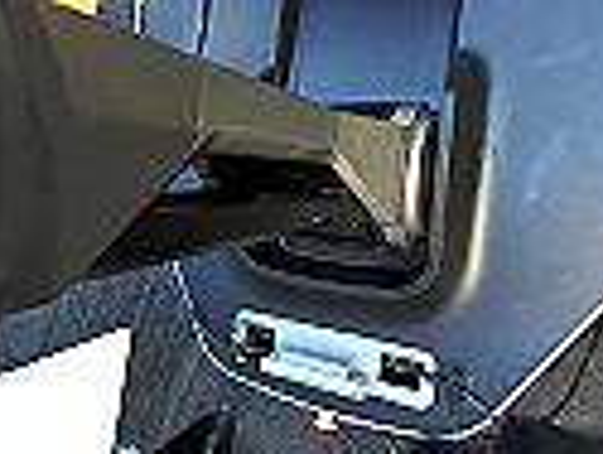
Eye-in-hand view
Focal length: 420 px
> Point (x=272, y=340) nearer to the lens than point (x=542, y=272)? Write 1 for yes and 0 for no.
0
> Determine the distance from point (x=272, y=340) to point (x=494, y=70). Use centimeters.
In the real scene, point (x=272, y=340) and point (x=494, y=70) are separated by 34.4 centimetres, point to point.
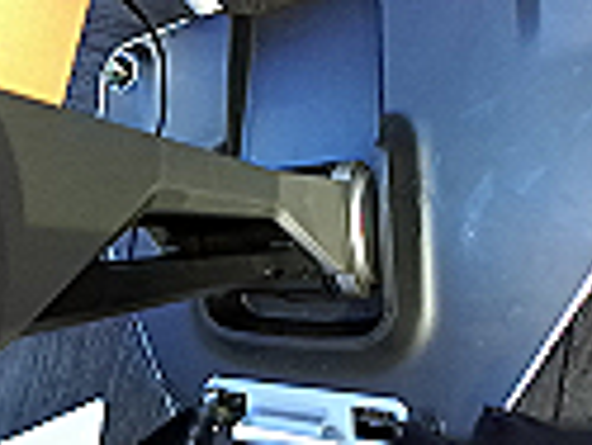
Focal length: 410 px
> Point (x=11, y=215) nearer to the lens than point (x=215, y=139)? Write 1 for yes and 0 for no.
1
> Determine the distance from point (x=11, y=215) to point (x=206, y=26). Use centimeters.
In the real scene, point (x=11, y=215) and point (x=206, y=26) are separated by 51.1 centimetres, point to point.
